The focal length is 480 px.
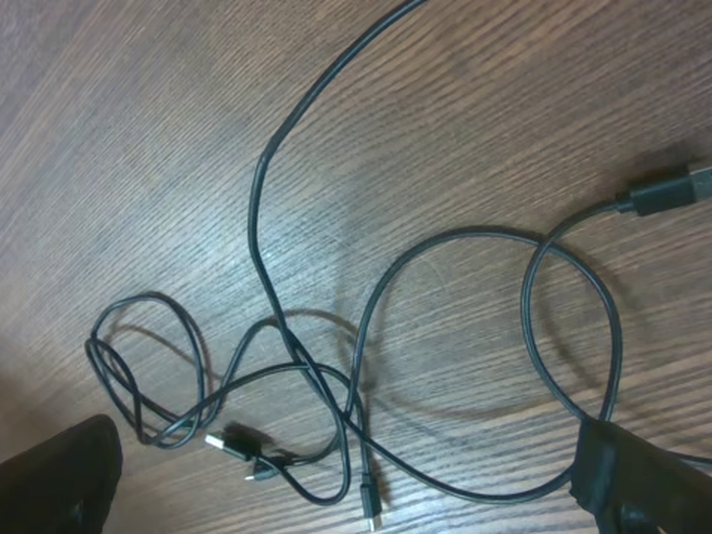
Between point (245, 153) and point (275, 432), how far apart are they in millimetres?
149

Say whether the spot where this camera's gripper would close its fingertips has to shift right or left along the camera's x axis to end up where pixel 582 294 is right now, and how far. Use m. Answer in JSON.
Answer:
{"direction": "right", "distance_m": 0.085}

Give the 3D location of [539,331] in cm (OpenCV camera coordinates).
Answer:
(7.2, 2.5, 19.0)

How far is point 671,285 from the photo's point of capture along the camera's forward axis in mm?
167

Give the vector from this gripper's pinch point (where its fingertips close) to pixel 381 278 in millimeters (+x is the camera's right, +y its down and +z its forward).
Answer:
(12, -30, 118)

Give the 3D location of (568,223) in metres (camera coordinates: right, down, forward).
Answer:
(0.077, -0.016, 0.174)

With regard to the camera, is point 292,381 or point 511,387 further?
point 292,381

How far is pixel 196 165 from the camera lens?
0.24 meters

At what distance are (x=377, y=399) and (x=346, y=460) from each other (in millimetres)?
41

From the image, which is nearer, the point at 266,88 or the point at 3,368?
the point at 266,88

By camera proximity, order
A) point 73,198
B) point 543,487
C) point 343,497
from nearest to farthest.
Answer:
point 543,487 < point 343,497 < point 73,198

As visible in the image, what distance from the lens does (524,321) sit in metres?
0.18

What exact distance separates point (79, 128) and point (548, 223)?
253 mm

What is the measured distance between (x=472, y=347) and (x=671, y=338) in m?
0.07

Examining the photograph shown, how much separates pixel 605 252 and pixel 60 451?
172 mm

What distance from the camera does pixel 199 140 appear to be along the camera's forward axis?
9.31 inches

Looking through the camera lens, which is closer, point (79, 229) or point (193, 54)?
point (193, 54)

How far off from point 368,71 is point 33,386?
338 millimetres

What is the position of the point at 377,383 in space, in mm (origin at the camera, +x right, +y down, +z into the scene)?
(10, 55, 227)

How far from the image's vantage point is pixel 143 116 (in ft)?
0.81

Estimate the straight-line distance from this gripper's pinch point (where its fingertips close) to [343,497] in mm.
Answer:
178

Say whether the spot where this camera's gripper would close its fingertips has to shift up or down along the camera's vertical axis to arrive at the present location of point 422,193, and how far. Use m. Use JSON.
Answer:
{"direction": "up", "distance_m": 0.064}

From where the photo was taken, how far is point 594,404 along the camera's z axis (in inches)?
7.39

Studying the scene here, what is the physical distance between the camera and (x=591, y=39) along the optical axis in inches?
6.27

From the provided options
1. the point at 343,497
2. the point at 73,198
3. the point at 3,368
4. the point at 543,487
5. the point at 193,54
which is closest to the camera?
the point at 543,487

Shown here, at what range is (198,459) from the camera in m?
0.29

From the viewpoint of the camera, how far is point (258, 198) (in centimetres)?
22.9
